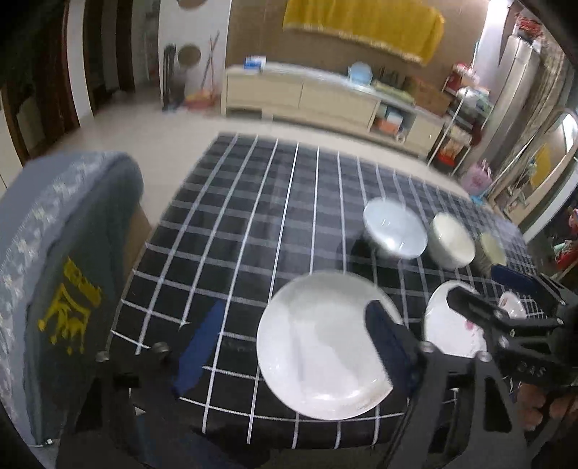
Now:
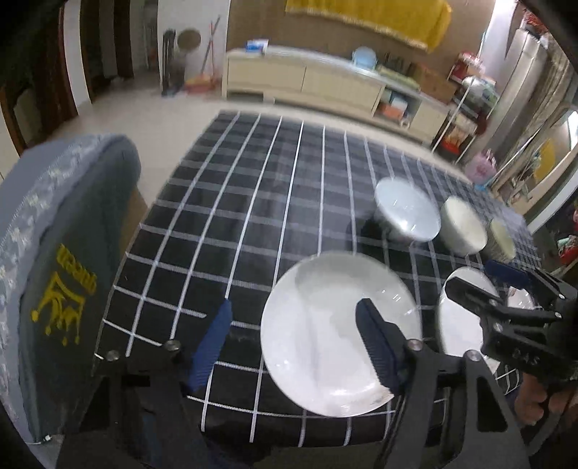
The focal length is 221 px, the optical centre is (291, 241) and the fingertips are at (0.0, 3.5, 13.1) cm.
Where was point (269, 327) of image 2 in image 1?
[262, 339]
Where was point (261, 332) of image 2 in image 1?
[257, 344]
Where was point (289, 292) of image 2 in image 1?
[282, 308]
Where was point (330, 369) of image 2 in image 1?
[319, 377]
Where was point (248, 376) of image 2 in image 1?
[246, 382]
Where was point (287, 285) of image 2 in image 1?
[280, 301]
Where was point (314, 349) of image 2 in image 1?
[304, 359]
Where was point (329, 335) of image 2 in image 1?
[319, 347]
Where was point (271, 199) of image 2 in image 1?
[267, 221]
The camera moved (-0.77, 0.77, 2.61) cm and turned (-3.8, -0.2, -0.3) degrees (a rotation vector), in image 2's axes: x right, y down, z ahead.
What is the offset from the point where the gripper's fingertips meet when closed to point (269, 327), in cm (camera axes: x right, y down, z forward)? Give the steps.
Match in image 1: (262, 339)
Lens distortion: small
With the camera's turn undone = (262, 339) rotated by (3.8, 0.2, 0.3) degrees = (263, 322)
Disparity in x = 263 - 269 = -6 px, too small to triangulate
Depth ≈ 19.8 cm
Right of the camera ≈ -2.1 cm
Down from the camera ≈ 8.1 cm
Offset = (right, down, depth) - fingertips = (-2.1, 8.1, 19.8) - (0.0, 3.5, 13.1) = (-2.1, 4.6, 6.7) cm
Is that point where the fingertips would close? no
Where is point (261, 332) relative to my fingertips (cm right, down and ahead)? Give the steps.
Match in image 1: (257, 344)
Lens distortion: small
With the camera's turn undone = (257, 344) rotated by (3.8, 0.2, 0.3) degrees = (258, 326)
Disparity in y = 326 - 332 = -6 px, too small to triangulate
Depth ≈ 19.0 cm
Right of the camera ≈ -2.8 cm
Down from the camera ≈ 8.4 cm
Offset = (right, down, depth) - fingertips = (-2.8, 8.4, 19.0) - (0.0, 3.5, 13.1) = (-2.8, 4.9, 5.9) cm
Is that point where the fingertips would close? no
